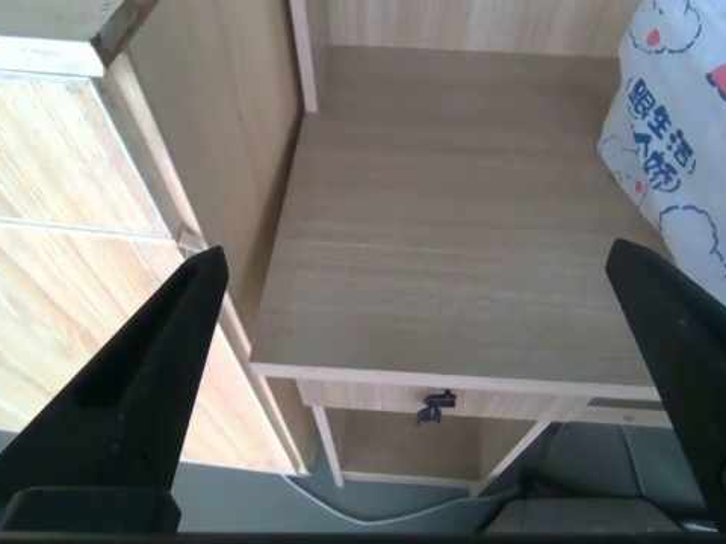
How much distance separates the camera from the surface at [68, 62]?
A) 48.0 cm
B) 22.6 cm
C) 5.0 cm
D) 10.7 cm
B

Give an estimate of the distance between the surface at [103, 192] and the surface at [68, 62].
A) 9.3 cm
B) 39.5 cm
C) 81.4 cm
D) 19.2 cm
A

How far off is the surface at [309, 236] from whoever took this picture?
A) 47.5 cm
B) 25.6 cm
A

